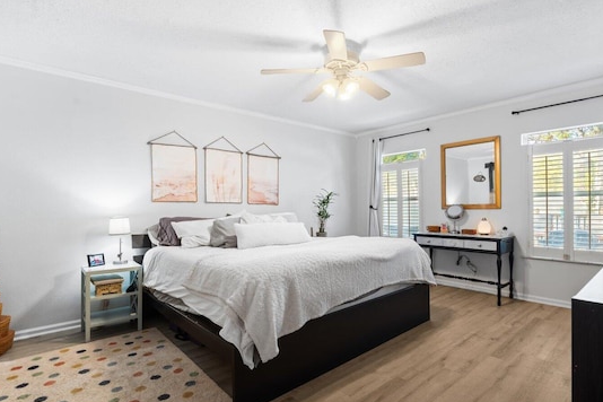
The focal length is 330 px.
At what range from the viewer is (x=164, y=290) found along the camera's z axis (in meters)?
2.92

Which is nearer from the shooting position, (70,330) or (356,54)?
(356,54)

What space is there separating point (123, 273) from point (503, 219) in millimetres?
4833

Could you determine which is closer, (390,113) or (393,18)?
(393,18)

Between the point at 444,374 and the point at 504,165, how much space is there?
3.23 metres

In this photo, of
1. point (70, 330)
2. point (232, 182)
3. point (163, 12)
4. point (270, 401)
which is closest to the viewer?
point (270, 401)

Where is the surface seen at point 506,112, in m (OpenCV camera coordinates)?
(2.79, -1.20, 4.44)

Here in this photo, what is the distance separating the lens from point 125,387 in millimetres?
2248

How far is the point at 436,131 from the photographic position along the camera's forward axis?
517 cm

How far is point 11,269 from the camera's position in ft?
10.5

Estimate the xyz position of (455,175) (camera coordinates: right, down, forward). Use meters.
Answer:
(2.35, -0.38, 4.96)

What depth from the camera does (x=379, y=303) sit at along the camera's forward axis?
285 centimetres

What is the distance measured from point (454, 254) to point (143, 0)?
4852 mm

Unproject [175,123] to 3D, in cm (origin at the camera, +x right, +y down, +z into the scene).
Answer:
(-158, -96, 421)

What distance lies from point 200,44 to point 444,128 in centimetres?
376

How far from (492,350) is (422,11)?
2.79 m

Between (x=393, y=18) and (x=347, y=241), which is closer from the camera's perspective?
(x=393, y=18)

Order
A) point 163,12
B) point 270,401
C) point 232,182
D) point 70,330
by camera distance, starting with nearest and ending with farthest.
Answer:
point 270,401 → point 163,12 → point 70,330 → point 232,182

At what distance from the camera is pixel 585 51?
305cm

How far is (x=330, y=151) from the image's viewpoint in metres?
6.00

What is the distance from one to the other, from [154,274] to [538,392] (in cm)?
326

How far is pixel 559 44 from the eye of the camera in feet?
9.58

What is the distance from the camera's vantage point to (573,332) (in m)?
1.10
